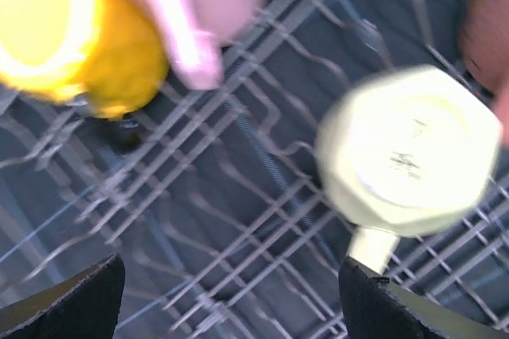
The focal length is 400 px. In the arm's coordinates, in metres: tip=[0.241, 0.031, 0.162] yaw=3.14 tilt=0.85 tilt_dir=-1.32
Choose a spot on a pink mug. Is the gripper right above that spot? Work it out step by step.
Pink mug: at (201, 12)
Going straight down, the gripper lands at: (286, 232)
Error right in the picture ≈ -0.036 m
Error up in the picture ≈ 0.125 m
Picture right, in the arm's axes = (cos(yaw), sin(yaw)) = (cos(3.14), sin(3.14)) = (-1.000, 0.002)
Picture up, in the arm's axes = (-sin(yaw), cos(yaw)) = (-0.002, -1.000)
Move = error right · picture right + error up · picture up = -0.036 · (-1.000, 0.002) + 0.125 · (-0.002, -1.000) = (0.036, -0.125) m
Goal = tip + move = (0.241, 0.031) + (0.036, -0.125) = (0.277, -0.094) m
Distance to move = √(0.036² + (-0.125)²) = 0.130 m
Lined up (within 0.02 m)? 0.130 ≥ 0.02, so no
